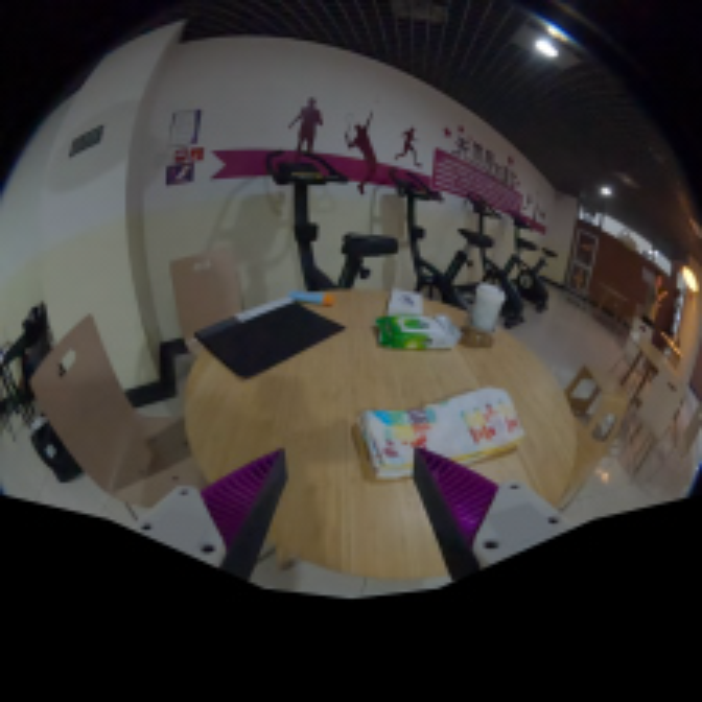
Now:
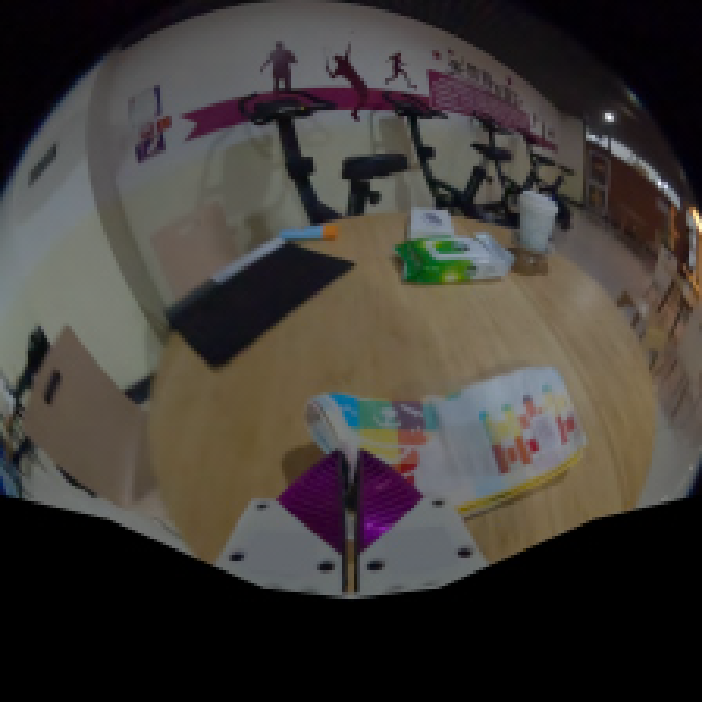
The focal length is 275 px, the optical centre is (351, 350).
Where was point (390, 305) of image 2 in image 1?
[367, 358]
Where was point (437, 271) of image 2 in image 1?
[403, 340]
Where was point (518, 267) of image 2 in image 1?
[465, 342]
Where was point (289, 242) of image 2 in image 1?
[296, 302]
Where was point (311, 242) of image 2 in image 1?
[313, 305]
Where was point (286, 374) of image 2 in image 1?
[295, 390]
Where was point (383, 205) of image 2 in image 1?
[371, 280]
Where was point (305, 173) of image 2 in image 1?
[309, 239]
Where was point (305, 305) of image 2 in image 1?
[308, 350]
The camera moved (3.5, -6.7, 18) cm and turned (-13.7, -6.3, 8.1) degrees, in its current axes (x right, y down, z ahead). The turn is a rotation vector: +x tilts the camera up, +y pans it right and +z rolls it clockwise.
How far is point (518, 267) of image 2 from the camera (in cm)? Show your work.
Same point in image 1: (465, 342)
Lens distortion: too large to triangulate
Estimated depth ~ 46.1 cm
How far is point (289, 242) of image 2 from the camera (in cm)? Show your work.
Same point in image 1: (296, 302)
Lens distortion: too large to triangulate
Estimated depth ~ 59.3 cm
